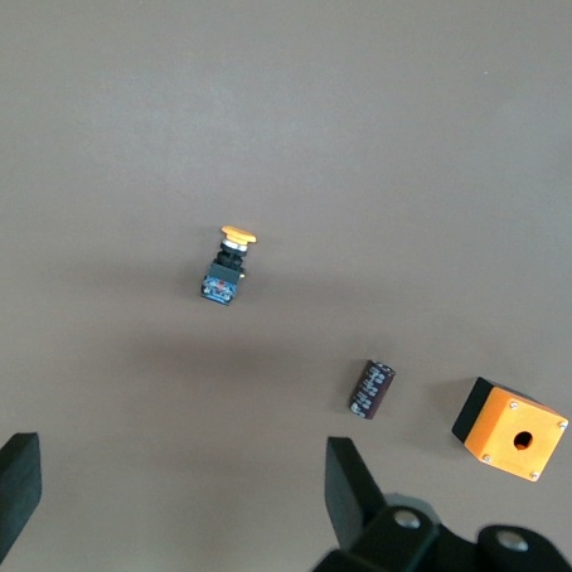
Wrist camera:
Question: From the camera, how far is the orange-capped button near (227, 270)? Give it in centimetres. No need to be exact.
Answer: Approximately 52 cm

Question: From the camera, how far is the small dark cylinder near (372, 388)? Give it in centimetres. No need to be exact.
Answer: Approximately 55 cm

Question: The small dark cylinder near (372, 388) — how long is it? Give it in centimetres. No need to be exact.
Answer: Approximately 6 cm

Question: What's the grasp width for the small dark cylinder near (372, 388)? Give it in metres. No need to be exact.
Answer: Approximately 0.03 m

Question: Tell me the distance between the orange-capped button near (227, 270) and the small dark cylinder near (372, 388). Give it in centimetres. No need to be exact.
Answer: Approximately 21 cm

